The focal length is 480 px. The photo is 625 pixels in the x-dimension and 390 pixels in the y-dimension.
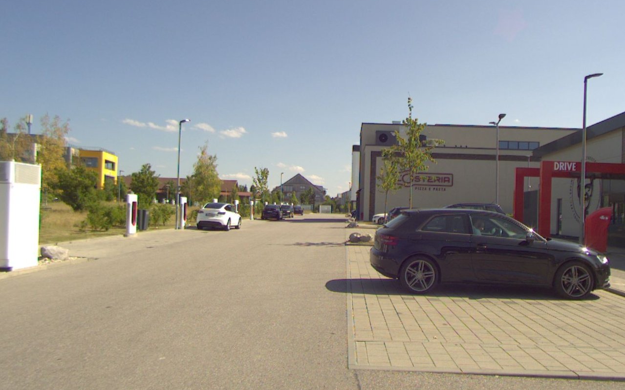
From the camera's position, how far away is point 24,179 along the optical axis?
11063 mm

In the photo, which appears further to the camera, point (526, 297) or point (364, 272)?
point (364, 272)

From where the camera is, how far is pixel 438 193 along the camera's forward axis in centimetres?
4425

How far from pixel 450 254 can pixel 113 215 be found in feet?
68.6

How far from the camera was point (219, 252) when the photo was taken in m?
14.2

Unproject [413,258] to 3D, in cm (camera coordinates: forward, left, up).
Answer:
(797, -169, -102)

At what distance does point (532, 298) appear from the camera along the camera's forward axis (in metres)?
7.55

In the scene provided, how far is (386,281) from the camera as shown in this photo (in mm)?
8971

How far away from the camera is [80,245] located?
626 inches

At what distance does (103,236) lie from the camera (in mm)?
19478

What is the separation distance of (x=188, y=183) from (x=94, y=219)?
38.7 meters

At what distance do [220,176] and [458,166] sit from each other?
1436 inches

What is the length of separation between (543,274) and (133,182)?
56667mm

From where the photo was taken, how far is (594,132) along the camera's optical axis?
25338 millimetres

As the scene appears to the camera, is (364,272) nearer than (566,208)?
Yes

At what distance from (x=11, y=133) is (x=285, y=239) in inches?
1597

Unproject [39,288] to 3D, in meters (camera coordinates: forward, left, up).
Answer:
(8.48, 4.71, -1.55)

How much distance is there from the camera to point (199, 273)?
979cm

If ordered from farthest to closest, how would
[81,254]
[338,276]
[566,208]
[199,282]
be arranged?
1. [566,208]
2. [81,254]
3. [338,276]
4. [199,282]

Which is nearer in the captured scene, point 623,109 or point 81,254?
point 81,254

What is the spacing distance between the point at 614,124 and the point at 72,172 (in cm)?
3711

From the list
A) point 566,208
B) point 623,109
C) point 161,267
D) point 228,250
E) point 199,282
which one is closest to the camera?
point 199,282

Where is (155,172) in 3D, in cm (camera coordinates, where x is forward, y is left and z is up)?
(5968, 1921, 265)
